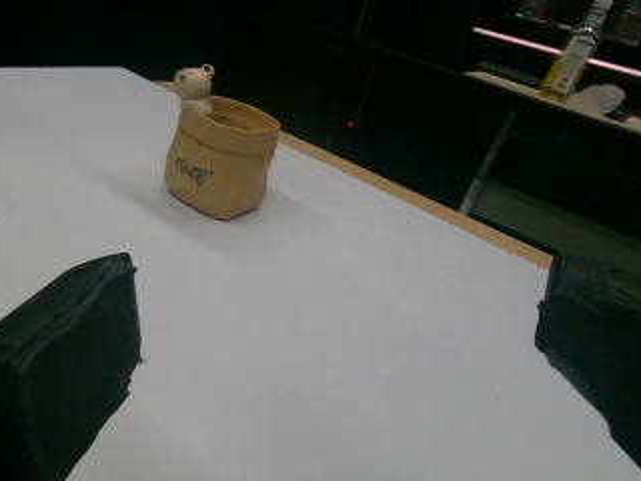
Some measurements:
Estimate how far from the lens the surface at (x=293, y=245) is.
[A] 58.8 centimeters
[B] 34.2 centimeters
B
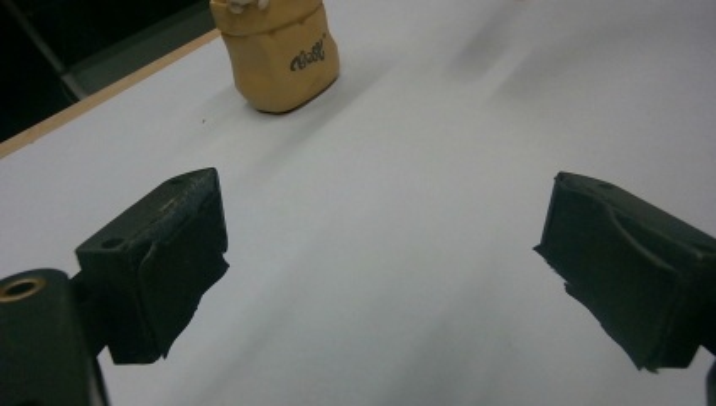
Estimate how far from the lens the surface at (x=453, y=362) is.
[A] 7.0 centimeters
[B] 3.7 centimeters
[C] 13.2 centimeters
C
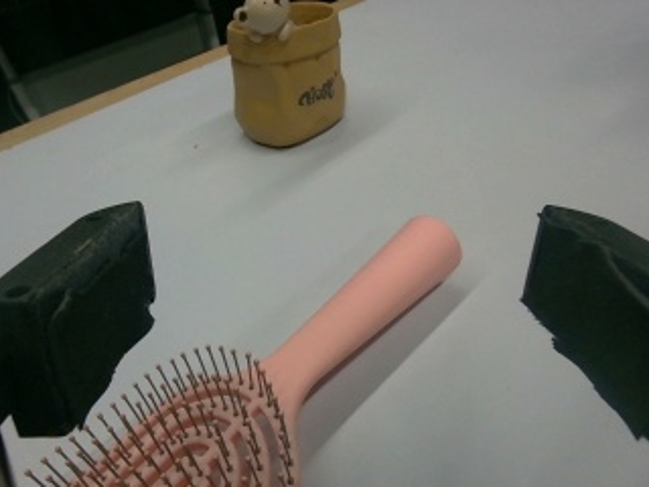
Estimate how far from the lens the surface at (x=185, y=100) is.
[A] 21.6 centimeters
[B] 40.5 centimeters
B
